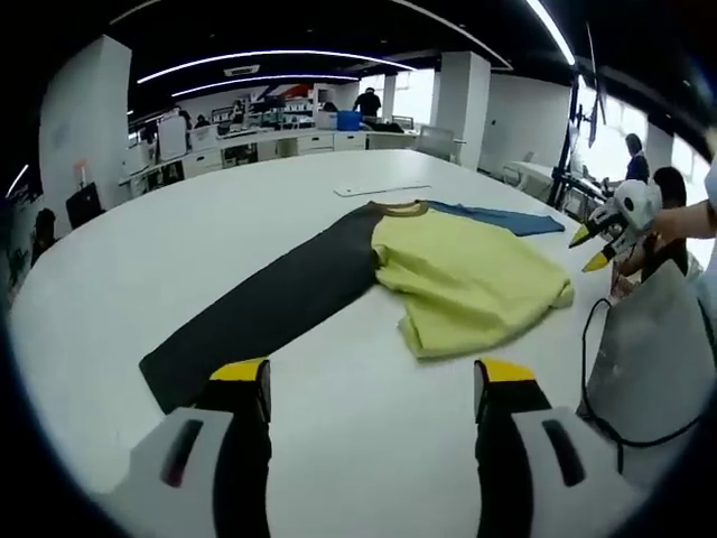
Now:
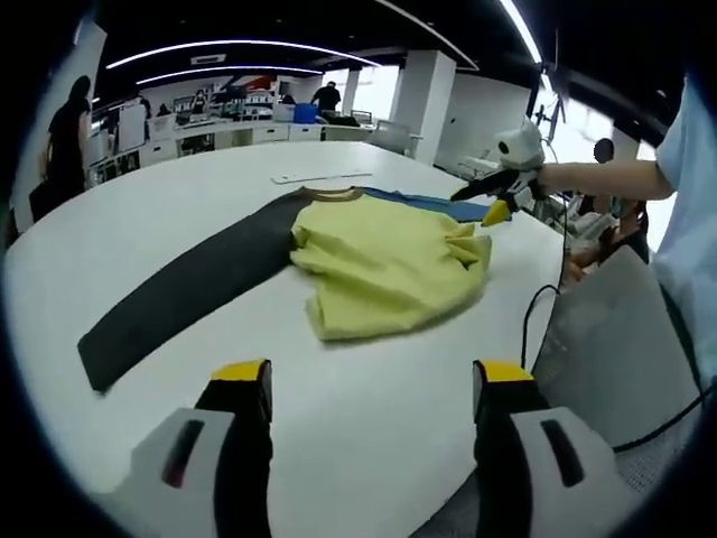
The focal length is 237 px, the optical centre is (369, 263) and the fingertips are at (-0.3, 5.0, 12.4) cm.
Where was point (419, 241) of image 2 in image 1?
[492, 258]
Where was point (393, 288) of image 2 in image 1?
[477, 307]
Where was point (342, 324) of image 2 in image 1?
[437, 343]
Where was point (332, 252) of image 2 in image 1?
[415, 271]
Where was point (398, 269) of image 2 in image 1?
[478, 287]
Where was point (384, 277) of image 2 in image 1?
[467, 296]
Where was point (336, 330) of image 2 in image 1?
[432, 348]
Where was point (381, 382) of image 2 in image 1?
[470, 395]
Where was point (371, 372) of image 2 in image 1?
[461, 386]
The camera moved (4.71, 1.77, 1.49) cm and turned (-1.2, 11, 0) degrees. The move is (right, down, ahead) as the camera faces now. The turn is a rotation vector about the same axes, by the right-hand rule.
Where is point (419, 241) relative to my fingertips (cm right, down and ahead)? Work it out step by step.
Match in image 1: (492, 258)
Lens distortion: too large to triangulate
Estimated depth ≈ 35.9 cm
Right of the camera ≈ 7.8 cm
Down from the camera ≈ -3.4 cm
From the fingertips = (right, down, depth) − fingertips = (7.8, -3.4, 35.9) − (-0.3, 5.0, 12.4) = (8.1, -8.4, 23.5) cm
Would closing now pinch that exact spot? no
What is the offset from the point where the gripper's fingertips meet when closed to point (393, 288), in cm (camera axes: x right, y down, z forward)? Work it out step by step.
Match in image 1: (477, 307)
Lens distortion: too large to triangulate
Estimated depth ≈ 24.2 cm
Right of the camera = (x − centre x) × depth / focal length = (393 − 369) × 24.2 / 237 = 2.5 cm
Down from the camera = (y − centre y) × depth / focal length = (288 − 263) × 24.2 / 237 = 2.6 cm
From the fingertips = (right, down, depth) − fingertips = (2.5, 2.6, 24.2) − (-0.3, 5.0, 12.4) = (2.8, -2.4, 11.8) cm
Would closing now pinch that exact spot? no
